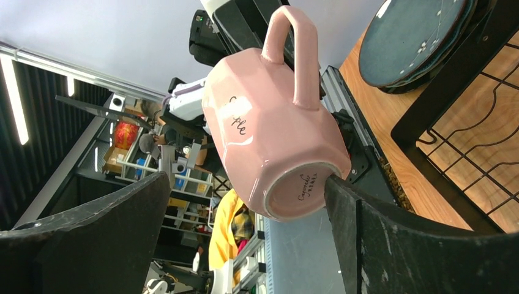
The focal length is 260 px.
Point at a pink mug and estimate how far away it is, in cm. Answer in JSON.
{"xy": [273, 125], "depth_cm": 13.4}
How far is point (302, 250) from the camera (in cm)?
64.7
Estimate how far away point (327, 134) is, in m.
0.14
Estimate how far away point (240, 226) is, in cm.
121.5
